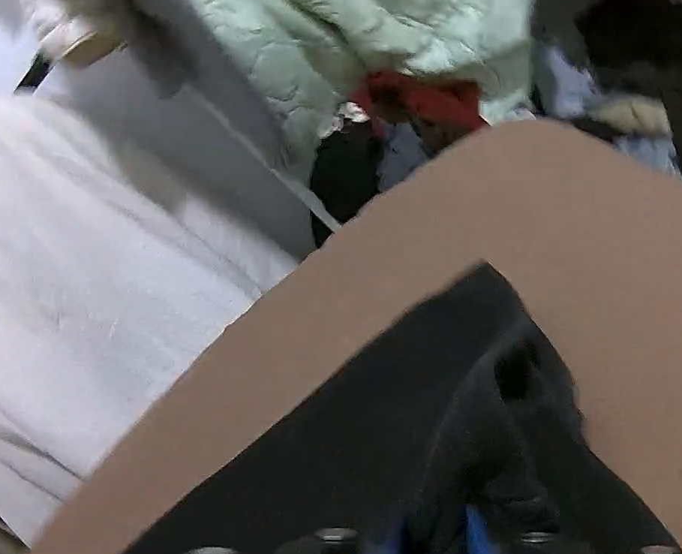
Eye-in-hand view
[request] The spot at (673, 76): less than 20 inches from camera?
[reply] No.
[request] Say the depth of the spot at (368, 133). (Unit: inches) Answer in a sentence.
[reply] It's about 38.6 inches away.
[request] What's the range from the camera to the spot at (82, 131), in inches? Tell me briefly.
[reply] Approximately 36.0 inches.
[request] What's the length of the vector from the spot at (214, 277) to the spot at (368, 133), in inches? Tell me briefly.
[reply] roughly 14.6 inches
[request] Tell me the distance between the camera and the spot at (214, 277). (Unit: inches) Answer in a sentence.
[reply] It's roughly 37.3 inches from the lens.
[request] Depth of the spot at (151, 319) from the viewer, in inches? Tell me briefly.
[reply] Maybe 36.1 inches.
